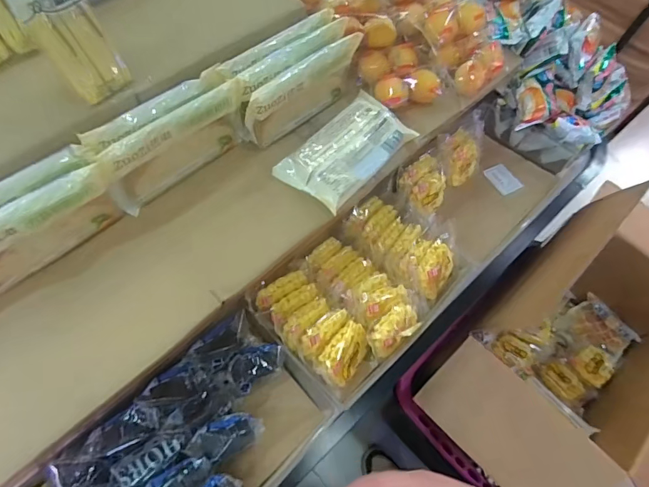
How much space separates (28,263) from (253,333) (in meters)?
0.299

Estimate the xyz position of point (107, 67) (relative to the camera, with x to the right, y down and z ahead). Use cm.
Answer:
(-23.9, -19.3, 45.6)

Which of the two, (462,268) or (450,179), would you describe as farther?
(450,179)

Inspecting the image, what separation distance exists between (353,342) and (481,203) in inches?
16.91

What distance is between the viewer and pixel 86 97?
454mm

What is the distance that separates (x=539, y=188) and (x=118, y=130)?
708 millimetres

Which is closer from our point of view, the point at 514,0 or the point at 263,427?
the point at 263,427

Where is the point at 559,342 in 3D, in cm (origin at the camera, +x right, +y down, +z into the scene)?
(54.2, 22.8, 100.1)

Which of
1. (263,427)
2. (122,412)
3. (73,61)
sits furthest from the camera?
(263,427)

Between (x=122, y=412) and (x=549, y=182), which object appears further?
(x=549, y=182)

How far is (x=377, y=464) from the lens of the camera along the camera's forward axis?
116.9 cm

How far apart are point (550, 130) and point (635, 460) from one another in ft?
2.168

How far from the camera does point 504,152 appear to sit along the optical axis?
835mm

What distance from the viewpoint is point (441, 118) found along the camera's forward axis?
0.634 m

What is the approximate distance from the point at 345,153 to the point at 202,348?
1.050 ft

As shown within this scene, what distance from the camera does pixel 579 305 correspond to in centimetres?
100.7

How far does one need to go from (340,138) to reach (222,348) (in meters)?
0.325

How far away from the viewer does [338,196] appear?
0.527 m

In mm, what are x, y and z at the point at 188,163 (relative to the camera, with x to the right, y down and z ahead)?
(-172, -100, 525)

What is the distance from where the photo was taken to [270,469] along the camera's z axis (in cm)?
57.8

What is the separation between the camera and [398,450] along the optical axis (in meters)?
1.164

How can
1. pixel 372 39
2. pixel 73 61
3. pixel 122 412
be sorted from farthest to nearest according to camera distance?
pixel 372 39 > pixel 122 412 > pixel 73 61

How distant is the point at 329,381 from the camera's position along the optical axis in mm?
553
